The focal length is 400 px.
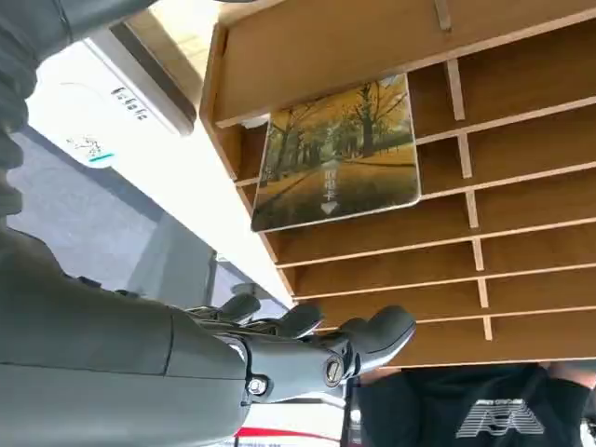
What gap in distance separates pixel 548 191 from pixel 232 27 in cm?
16.9

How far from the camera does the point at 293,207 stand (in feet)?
0.427

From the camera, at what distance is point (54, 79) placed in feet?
0.656

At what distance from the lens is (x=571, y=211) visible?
0.168 meters

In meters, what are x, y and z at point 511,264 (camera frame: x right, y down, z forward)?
(0.100, 0.019, 0.190)

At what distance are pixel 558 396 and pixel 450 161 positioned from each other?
0.780 m

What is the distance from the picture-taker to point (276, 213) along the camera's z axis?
5.18 inches

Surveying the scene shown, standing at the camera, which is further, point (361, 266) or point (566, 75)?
point (361, 266)

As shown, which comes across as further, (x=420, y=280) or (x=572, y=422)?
(x=572, y=422)

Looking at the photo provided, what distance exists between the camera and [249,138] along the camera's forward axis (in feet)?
0.637

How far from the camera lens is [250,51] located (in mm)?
188

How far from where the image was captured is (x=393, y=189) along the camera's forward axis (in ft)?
0.386

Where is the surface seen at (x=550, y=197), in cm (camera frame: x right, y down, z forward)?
(10.9, -1.1, 17.4)

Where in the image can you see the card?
[337, 154]

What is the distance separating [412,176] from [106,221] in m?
2.113

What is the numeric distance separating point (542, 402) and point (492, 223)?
74.4cm

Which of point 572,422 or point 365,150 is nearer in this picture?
point 365,150

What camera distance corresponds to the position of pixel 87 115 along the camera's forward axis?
222 millimetres
